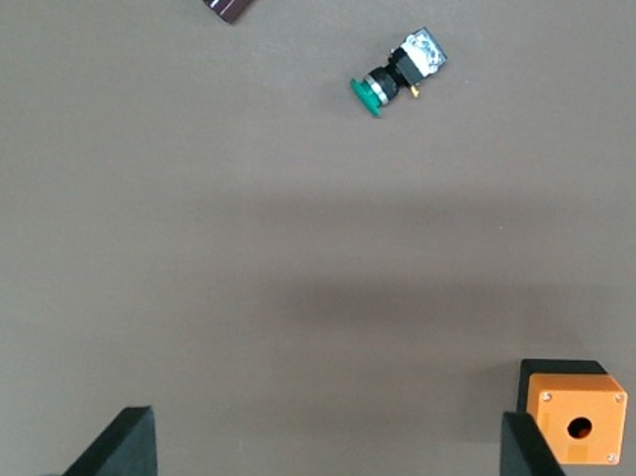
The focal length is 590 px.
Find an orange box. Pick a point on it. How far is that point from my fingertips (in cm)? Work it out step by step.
Where the fingertips would meet: at (333, 423), depth ≈ 16.4 cm
Orange box: at (575, 408), depth ≈ 51.1 cm
Ahead = object depth - fingertip depth = 51.1 - 16.4 = 34.7 cm
Right of the fingertips ≈ 18.9 cm
Down from the fingertips ≈ 11.4 cm
Straight-line distance = sqrt(ahead^2 + right^2 + down^2) = sqrt(34.7^2 + 18.9^2 + 11.4^2) = 41.1 cm
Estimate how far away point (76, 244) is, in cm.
53.9
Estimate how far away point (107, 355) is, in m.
0.559
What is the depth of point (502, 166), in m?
0.528
